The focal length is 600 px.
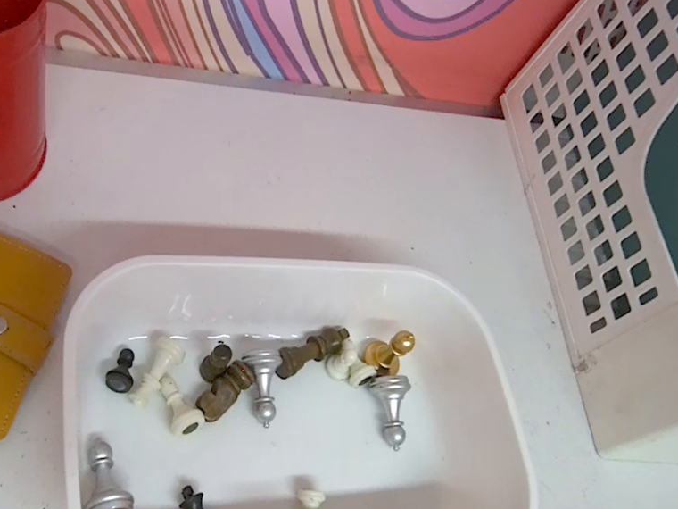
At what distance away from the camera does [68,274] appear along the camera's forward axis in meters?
0.330

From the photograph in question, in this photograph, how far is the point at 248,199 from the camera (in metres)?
0.435

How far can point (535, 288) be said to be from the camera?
0.514m

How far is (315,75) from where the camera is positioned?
53.7 centimetres

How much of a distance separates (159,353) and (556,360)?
304 mm

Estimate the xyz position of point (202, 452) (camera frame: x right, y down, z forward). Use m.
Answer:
(-0.078, 0.105, 0.323)

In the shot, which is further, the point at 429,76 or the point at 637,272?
the point at 429,76

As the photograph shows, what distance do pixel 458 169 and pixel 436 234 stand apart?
76 millimetres

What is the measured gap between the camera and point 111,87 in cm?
43.0

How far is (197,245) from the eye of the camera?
39.7 cm

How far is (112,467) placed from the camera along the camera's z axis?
295 mm

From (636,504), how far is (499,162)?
27.8 cm

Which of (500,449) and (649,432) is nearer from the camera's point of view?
(500,449)

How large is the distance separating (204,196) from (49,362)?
15.8 centimetres

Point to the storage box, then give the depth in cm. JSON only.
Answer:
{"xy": [342, 460], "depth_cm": 36.0}

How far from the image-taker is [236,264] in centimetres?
32.3

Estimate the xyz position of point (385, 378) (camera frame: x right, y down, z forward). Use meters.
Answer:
(0.027, 0.074, 0.381)

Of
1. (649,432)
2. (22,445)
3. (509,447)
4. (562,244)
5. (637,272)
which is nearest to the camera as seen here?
(22,445)
